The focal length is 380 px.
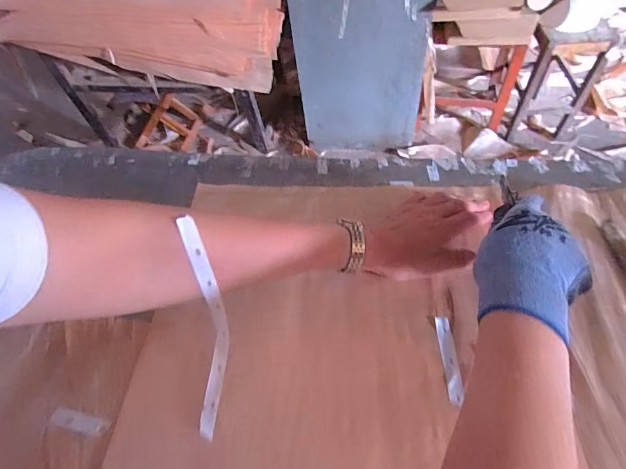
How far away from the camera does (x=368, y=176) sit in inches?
20.87

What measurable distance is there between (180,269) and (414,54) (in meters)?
1.217

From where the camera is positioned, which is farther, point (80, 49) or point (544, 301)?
point (80, 49)

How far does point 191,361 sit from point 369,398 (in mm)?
175

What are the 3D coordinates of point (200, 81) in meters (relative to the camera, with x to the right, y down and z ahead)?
(-0.368, -0.506, 1.281)

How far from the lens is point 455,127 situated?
5.293ft

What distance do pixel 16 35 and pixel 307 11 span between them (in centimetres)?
93.7

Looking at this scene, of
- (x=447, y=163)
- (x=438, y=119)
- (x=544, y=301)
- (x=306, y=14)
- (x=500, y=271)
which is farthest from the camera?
(x=438, y=119)

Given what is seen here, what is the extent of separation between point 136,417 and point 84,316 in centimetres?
12.6

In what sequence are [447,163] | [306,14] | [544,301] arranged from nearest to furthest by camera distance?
[544,301] < [447,163] < [306,14]

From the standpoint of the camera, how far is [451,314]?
15.41 inches

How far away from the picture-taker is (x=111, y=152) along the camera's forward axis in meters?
0.582

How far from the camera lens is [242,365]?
37.8 cm

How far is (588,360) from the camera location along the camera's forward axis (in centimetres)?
34.4

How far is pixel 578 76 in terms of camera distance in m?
1.846

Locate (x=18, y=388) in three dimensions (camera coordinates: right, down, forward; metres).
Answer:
(-0.293, 0.154, 0.393)

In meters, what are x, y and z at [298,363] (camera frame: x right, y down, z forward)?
(-0.014, 0.128, 0.381)

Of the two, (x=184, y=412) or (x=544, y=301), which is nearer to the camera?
(x=544, y=301)

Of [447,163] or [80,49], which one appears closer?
[447,163]

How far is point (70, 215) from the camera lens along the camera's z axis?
272mm

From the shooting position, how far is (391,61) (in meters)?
1.286

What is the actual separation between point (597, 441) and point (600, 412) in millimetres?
24

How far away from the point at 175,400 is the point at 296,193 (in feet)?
0.925
